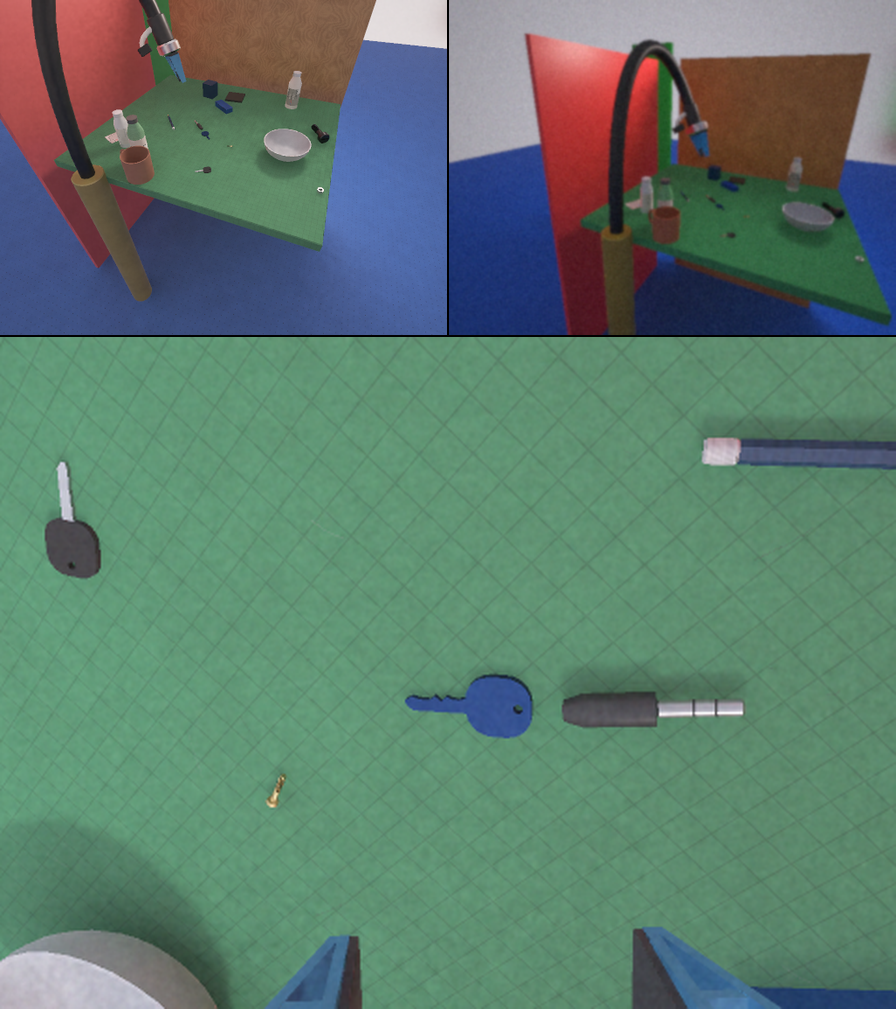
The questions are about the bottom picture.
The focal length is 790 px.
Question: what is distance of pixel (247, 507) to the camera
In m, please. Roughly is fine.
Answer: 0.31

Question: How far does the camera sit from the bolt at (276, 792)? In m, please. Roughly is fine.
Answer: 0.36

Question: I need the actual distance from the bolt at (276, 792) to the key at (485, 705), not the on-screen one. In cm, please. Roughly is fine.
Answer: 11

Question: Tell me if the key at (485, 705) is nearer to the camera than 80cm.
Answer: yes

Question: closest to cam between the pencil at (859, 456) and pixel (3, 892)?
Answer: pencil at (859, 456)

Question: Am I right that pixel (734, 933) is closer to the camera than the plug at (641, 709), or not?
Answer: no

